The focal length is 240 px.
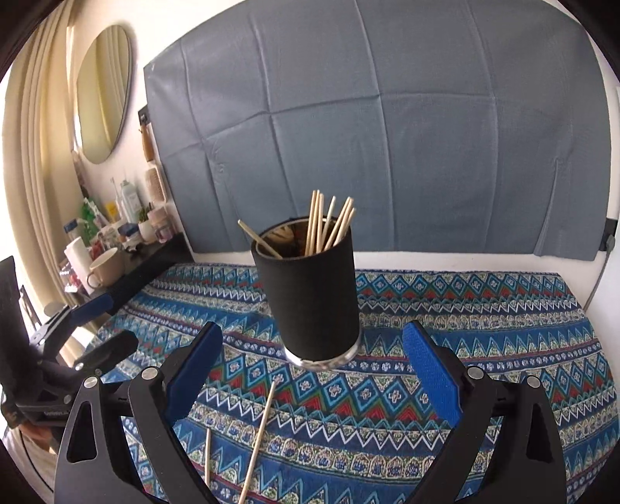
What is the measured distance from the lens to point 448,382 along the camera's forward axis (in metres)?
0.065

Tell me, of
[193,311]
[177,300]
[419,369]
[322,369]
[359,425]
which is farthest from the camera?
[177,300]

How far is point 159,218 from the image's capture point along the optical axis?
60.2 centimetres

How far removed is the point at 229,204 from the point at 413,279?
442mm

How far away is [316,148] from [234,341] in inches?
14.35

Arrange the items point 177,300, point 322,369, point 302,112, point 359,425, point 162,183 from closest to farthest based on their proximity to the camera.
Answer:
point 359,425
point 322,369
point 302,112
point 177,300
point 162,183

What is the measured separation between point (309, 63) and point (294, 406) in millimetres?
531

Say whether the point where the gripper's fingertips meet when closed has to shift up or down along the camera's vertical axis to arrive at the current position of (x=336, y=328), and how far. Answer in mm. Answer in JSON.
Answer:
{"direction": "down", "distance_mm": 44}

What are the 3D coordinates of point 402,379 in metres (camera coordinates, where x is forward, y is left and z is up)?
(0.244, -0.112, -0.146)

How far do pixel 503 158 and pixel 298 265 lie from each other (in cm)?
40.9

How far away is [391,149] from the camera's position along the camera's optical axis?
1.206ft

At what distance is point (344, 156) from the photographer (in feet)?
1.322

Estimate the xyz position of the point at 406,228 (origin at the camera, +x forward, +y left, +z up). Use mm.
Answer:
(437, -189, 58)

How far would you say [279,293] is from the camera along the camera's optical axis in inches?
9.47

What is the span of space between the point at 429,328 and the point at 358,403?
0.148 m

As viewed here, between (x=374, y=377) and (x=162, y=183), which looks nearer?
(x=374, y=377)

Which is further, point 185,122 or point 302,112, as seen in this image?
point 185,122

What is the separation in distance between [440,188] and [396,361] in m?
0.305

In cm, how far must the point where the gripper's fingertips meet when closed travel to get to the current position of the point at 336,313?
12.9

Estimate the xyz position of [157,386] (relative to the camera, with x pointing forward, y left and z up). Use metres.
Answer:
(0.060, 0.052, -0.044)

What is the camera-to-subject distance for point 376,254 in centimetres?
48.9

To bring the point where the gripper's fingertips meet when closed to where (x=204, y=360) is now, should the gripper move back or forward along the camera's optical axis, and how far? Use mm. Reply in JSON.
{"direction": "back", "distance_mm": 42}

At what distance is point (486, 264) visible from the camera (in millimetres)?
393

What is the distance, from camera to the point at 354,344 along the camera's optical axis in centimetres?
29.9

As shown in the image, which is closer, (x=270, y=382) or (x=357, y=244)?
(x=270, y=382)

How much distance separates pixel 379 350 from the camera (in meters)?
0.292

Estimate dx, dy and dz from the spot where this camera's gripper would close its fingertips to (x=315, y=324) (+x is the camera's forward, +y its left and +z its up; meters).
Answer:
(0.124, -0.006, -0.035)
